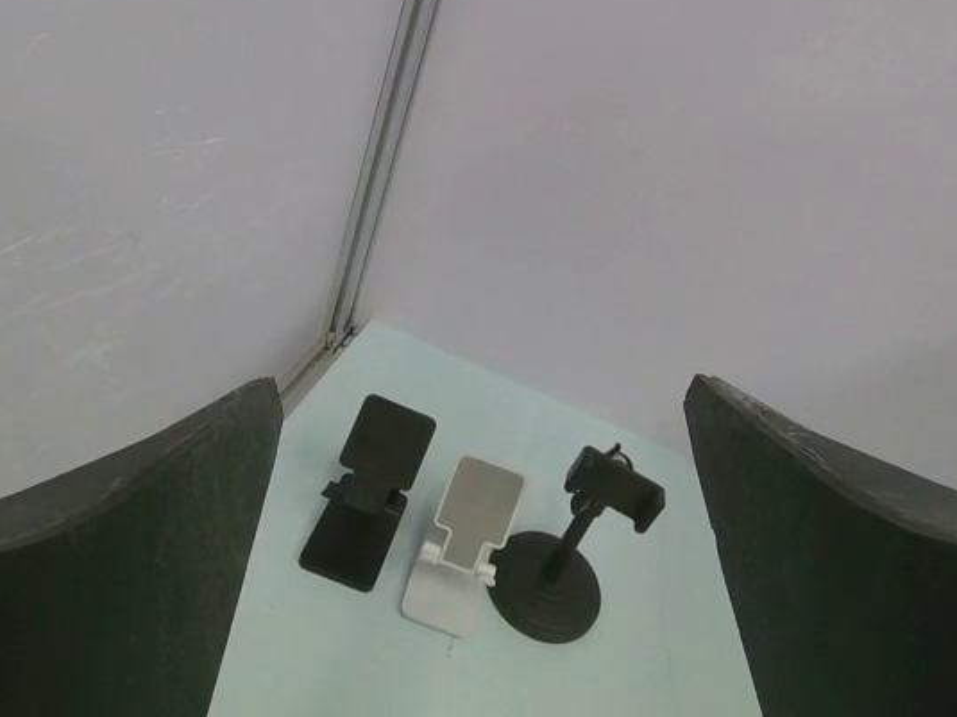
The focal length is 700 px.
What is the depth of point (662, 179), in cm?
75.4
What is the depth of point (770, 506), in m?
0.105
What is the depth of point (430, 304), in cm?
89.7
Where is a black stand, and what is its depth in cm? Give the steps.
Position in the image: (390, 435)
Opposite edges: (332, 580), (401, 406)
Apparent size = √((401 − 332)² + (580 − 406)²) = 187 px
True size ≈ 16.0 cm
Depth = focal length × true size / apparent size = 700 × 16.0 / 187 = 59.9 cm
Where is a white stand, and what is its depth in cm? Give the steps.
Position in the image: (474, 519)
Opposite edges: (434, 626), (495, 466)
Apparent size = √((495 − 434)² + (626 − 466)²) = 171 px
True size ≈ 14.9 cm
Depth = focal length × true size / apparent size = 700 × 14.9 / 171 = 61.0 cm
